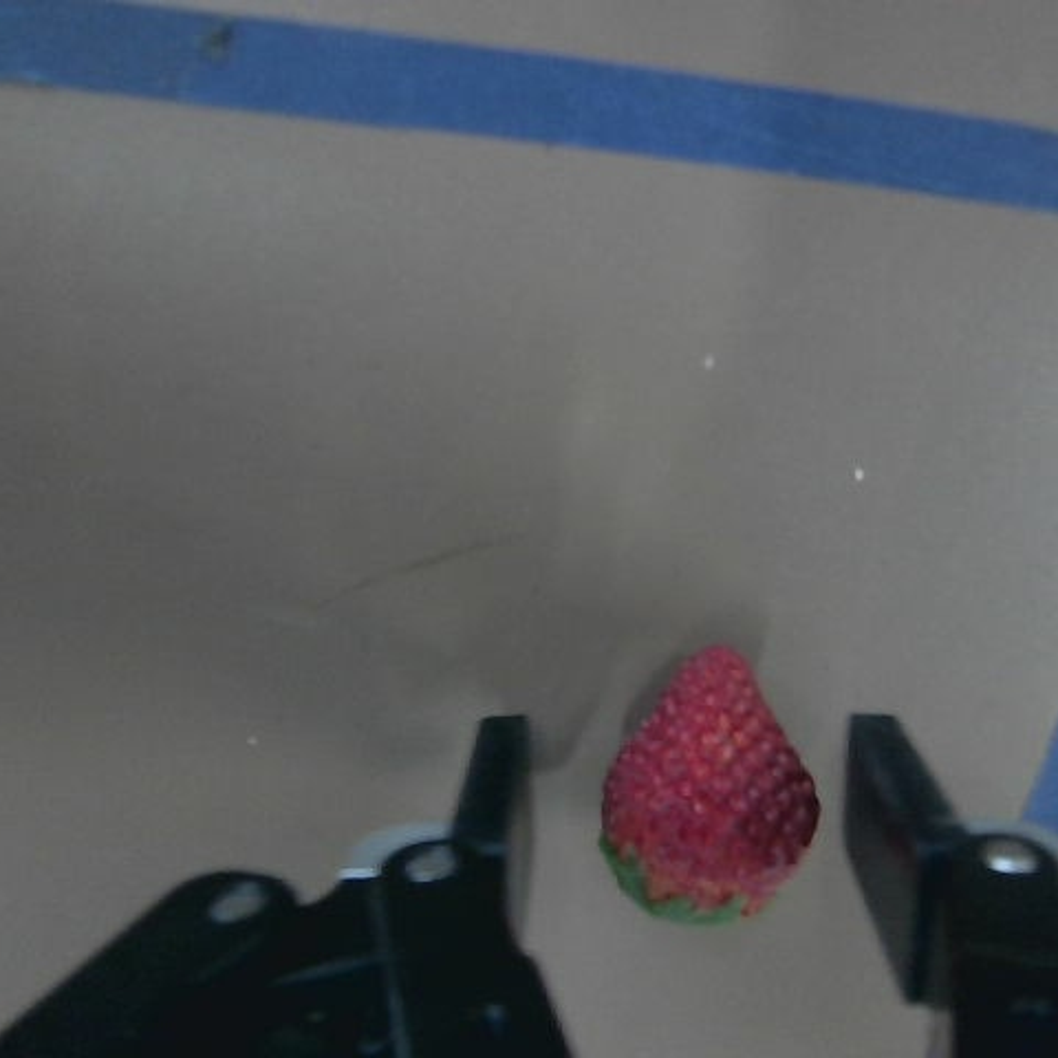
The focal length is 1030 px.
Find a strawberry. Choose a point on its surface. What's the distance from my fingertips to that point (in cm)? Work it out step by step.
Where the fingertips would meet: pixel (691, 776), depth ≈ 15.9 cm
Strawberry: pixel (710, 792), depth ≈ 14.2 cm
Ahead = object depth - fingertip depth = 14.2 - 15.9 = -1.7 cm
Right of the fingertips ≈ 0.1 cm
Down from the fingertips ≈ -0.2 cm
Distance = sqrt(ahead^2 + right^2 + down^2) = sqrt((-1.7)^2 + 0.1^2 + (-0.2)^2) = 1.7 cm
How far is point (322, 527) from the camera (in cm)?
14.1
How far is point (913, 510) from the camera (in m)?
0.152
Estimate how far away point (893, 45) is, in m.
0.123
